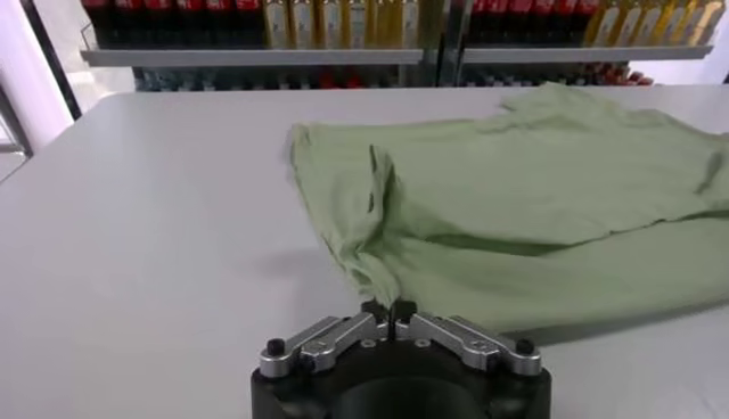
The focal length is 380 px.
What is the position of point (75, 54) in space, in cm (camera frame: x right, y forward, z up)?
(-108.0, 139.1, 60.3)

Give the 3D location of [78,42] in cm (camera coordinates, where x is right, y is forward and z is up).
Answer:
(-106.0, 137.5, 63.8)

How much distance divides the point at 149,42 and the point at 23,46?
91.3cm

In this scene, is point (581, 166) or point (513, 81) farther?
point (513, 81)

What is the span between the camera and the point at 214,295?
250 mm

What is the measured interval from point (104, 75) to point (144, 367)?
164.5 centimetres

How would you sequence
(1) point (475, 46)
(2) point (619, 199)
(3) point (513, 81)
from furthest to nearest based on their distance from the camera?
(3) point (513, 81) > (1) point (475, 46) > (2) point (619, 199)

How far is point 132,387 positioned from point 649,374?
0.923 ft

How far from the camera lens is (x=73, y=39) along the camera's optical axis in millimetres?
1372

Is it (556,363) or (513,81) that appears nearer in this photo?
(556,363)

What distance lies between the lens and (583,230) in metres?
0.30

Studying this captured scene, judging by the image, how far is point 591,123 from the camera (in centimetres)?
47.9

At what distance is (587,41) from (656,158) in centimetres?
96.7

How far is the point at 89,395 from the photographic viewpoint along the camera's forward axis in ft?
0.64

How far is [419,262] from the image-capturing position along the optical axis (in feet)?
0.89

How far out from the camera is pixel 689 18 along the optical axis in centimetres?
115.6

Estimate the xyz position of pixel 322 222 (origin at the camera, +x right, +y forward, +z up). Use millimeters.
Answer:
(-34, 305, -6)

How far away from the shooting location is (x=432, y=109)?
20.38 inches

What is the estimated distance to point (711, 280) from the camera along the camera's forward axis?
0.894ft

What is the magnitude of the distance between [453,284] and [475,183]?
129mm

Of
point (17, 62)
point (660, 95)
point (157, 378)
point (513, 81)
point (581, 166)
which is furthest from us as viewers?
point (17, 62)

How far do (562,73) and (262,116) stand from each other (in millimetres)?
1322
